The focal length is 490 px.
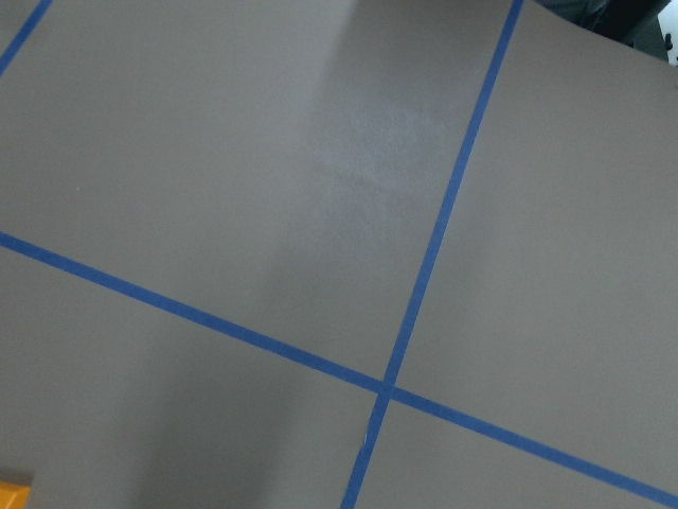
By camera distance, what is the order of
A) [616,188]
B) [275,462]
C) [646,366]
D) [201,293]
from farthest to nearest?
[616,188] > [646,366] > [201,293] > [275,462]

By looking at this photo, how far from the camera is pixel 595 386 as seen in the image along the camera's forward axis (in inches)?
15.90

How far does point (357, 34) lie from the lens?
0.466 meters

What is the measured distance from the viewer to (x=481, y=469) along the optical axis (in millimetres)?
377

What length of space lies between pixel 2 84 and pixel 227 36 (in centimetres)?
19.4

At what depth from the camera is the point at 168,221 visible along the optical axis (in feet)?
1.311

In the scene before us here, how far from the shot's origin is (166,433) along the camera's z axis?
359 millimetres

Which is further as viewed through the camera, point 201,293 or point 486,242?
point 486,242

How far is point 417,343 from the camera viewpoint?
1.300ft

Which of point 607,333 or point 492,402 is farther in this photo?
point 607,333

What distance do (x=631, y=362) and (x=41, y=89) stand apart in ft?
1.808

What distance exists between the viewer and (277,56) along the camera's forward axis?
449 mm

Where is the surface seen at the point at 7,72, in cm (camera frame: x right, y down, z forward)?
(-28.4, -15.4, 41.6)

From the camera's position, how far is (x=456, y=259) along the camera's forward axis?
0.418 metres

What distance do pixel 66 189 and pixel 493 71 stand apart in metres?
0.397

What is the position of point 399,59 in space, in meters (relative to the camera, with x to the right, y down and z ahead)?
(0.056, -0.182, 0.463)

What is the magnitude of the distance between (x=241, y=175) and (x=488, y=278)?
228 mm

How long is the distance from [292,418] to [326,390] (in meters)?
0.033

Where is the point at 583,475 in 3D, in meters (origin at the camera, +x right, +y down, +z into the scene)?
(0.191, 0.175, 0.384)

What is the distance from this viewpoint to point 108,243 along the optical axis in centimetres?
38.9

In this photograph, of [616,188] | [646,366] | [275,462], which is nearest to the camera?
[275,462]

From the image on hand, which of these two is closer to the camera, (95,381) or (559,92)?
(95,381)

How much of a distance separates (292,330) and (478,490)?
187 mm
